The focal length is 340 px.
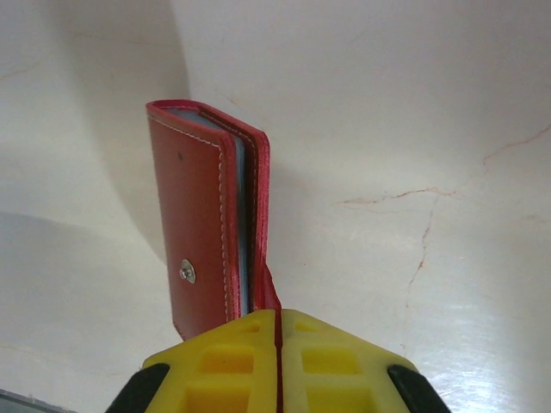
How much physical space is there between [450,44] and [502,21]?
0.015 metres

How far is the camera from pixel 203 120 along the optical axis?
0.417 feet

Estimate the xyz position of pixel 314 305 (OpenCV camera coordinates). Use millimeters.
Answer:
(20, 49, 168)

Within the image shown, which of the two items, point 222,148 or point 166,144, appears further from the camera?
point 166,144

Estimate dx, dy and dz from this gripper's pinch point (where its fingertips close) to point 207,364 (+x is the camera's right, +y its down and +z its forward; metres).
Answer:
(-0.015, -0.001, -0.025)

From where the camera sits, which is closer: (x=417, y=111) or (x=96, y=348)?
(x=417, y=111)

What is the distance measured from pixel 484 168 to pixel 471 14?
5.3 cm

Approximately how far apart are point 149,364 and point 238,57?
11.0cm

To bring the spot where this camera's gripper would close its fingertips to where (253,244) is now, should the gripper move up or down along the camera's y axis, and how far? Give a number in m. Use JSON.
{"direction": "up", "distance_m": 0.021}

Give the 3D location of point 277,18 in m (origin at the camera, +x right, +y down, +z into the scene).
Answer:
(0.001, -0.068, 0.121)

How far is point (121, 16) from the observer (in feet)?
0.436

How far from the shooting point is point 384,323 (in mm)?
163

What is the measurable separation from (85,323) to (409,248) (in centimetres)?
20.0

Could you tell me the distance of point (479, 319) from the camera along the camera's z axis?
15.1 centimetres

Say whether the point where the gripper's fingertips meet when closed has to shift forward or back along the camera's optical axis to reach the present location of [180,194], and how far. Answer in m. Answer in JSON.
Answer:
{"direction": "forward", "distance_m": 0.034}

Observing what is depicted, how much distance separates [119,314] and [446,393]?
187 millimetres

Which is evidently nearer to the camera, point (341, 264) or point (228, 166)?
point (228, 166)

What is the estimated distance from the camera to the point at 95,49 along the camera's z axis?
0.462 ft

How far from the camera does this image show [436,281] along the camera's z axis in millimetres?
148

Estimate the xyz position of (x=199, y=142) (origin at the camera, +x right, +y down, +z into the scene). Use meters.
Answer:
(-0.023, -0.020, 0.106)

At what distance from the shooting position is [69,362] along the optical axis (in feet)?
0.776

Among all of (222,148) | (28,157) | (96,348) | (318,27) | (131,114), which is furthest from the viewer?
(96,348)

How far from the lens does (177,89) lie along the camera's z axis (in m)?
0.140

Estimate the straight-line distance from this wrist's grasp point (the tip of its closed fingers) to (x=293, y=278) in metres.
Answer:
0.071

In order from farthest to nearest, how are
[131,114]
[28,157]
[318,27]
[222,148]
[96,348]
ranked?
[96,348], [28,157], [131,114], [318,27], [222,148]

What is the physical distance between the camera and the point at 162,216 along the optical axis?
0.153 metres

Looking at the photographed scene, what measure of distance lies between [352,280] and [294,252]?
30mm
